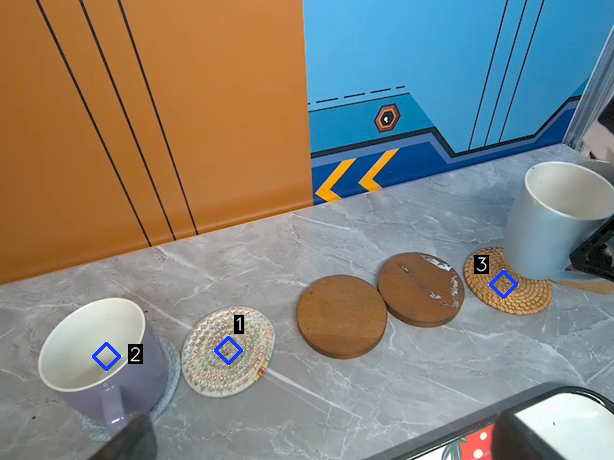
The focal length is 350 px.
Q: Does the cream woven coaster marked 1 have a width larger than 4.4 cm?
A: yep
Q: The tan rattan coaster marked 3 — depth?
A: 45.3 cm
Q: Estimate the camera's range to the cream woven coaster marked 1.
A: 39.1 cm
